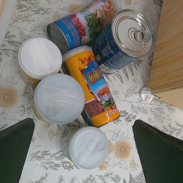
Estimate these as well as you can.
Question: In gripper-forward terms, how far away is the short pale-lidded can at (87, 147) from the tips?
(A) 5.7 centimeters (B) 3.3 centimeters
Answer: B

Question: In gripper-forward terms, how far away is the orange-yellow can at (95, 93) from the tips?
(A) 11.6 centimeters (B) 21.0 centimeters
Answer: A

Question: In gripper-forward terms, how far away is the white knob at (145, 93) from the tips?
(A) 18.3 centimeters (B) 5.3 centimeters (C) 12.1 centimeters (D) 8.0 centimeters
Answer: A

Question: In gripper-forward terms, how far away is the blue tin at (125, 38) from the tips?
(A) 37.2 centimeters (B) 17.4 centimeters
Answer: B

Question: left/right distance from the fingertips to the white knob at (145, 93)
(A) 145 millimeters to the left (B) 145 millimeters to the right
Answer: B

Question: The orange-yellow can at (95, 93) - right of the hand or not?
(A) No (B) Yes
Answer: B

